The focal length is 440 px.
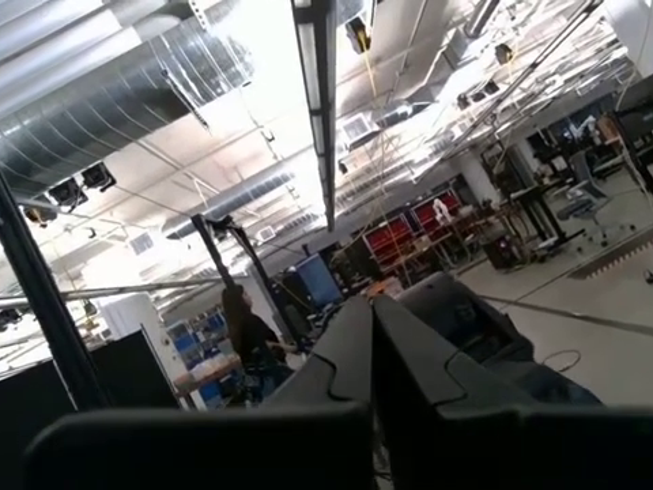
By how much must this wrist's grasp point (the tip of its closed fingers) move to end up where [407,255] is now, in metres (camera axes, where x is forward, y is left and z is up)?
(5.504, -1.015, -0.110)

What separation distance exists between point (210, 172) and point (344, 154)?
1.706 m

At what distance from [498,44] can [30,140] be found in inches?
190.53

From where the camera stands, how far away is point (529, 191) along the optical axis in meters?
5.467

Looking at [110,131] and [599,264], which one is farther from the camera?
[599,264]

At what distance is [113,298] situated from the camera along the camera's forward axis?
510.8 cm

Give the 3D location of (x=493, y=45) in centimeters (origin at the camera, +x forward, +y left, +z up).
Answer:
(512.0, -194.0, 232.0)

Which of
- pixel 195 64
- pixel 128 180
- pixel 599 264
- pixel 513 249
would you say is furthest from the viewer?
pixel 513 249

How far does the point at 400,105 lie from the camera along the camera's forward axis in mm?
5528

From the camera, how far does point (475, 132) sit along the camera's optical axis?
5556 millimetres

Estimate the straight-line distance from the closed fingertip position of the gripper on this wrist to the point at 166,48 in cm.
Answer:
281.1

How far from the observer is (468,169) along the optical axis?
18.522 ft

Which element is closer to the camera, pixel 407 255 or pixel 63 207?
pixel 63 207

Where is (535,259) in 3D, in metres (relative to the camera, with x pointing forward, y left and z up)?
(5.621, -2.660, -0.181)

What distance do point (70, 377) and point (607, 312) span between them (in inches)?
161.80

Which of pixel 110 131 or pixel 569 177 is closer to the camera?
pixel 110 131

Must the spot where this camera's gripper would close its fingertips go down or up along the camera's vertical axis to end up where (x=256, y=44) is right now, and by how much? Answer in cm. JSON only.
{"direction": "up", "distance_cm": 129.5}

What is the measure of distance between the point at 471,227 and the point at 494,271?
709 millimetres

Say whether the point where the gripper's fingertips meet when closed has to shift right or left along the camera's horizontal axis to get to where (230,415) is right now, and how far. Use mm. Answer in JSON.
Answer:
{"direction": "left", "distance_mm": 18}

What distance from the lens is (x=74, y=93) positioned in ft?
8.351

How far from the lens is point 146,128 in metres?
2.948

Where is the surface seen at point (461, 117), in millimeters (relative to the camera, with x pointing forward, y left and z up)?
(5542, -1699, 1597)

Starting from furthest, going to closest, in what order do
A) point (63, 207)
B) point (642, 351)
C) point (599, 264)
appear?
point (599, 264) → point (63, 207) → point (642, 351)

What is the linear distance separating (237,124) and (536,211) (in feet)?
12.301

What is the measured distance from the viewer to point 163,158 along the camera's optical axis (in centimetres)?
425.1

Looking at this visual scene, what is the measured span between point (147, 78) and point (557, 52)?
4.620 meters

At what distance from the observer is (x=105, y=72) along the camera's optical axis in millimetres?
2538
